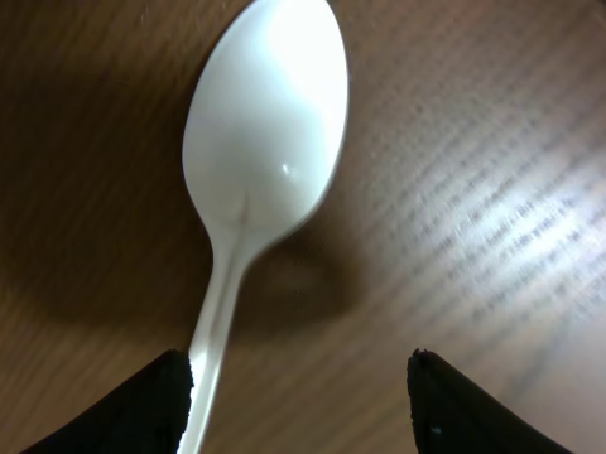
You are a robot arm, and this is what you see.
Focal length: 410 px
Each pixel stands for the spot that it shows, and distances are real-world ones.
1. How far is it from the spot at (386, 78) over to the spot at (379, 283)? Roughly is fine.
~54 mm
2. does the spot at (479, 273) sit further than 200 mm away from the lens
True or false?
false
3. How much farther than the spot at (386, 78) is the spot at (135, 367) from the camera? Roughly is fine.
~28 mm
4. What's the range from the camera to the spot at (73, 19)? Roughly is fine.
~95 mm
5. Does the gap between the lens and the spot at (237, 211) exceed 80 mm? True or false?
true
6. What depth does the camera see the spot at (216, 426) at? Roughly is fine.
~133 mm
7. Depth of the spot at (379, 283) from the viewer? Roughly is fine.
~115 mm
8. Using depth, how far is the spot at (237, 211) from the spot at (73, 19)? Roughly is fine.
~60 mm
